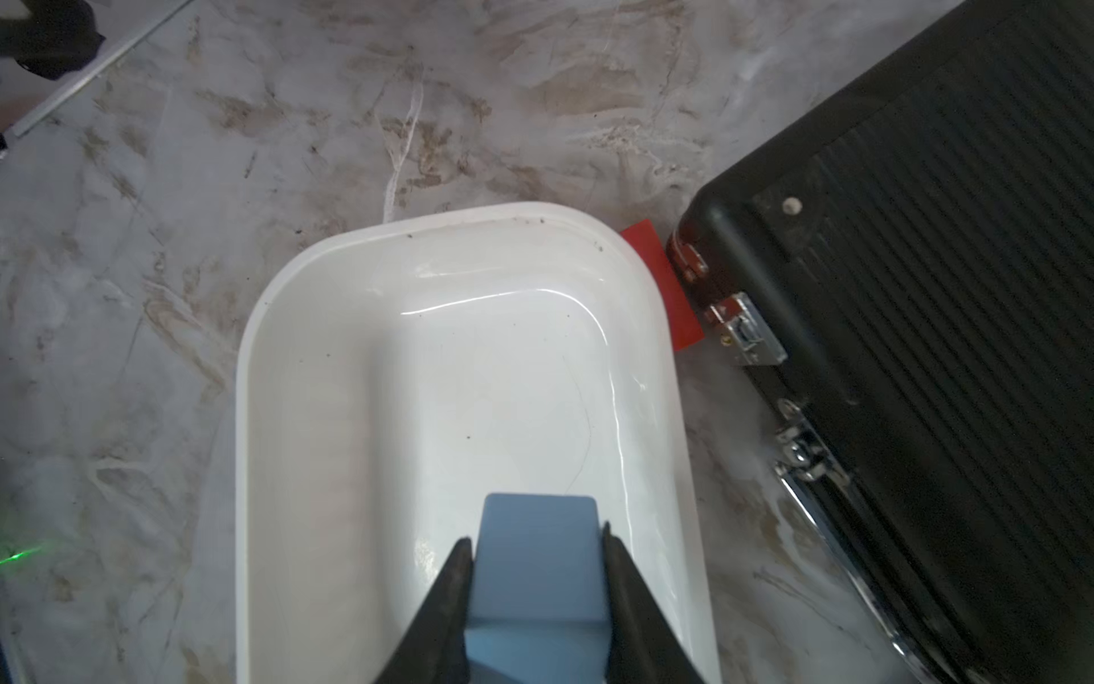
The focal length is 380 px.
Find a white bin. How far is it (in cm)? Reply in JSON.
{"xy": [457, 354], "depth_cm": 20.1}
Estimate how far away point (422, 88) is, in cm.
22.7
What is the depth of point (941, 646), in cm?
14.0
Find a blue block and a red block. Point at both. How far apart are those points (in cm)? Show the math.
Blue block: at (537, 635), depth ≈ 7.3 cm
Red block: at (693, 331), depth ≈ 17.7 cm
Offset across the image ≈ 9.1 cm
Depth offset = 17.7 - 7.3 = 10.4 cm
Straight-line distance = √(offset across the image² + depth offset²) = √(9.1² + 10.4²) = 13.8 cm
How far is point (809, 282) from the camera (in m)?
0.129
